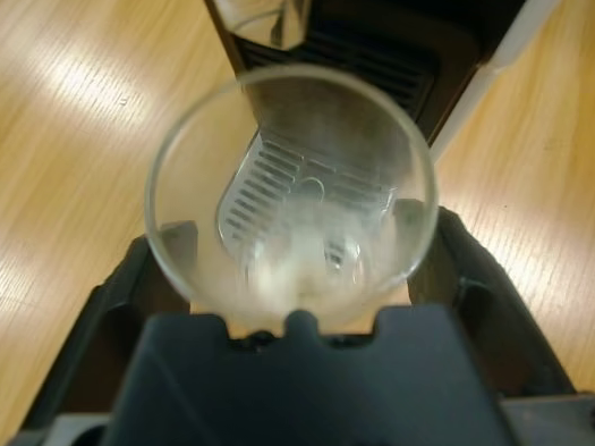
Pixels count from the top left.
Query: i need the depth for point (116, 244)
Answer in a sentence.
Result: It's 205mm away.
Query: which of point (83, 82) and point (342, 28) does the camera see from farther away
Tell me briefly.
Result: Point (83, 82), by depth.
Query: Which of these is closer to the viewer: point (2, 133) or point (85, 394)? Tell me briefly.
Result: point (85, 394)
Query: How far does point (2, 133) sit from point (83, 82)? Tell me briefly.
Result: approx 66mm
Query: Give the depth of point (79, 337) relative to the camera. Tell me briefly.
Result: Maybe 69mm.
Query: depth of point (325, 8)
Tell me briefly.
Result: Around 87mm.
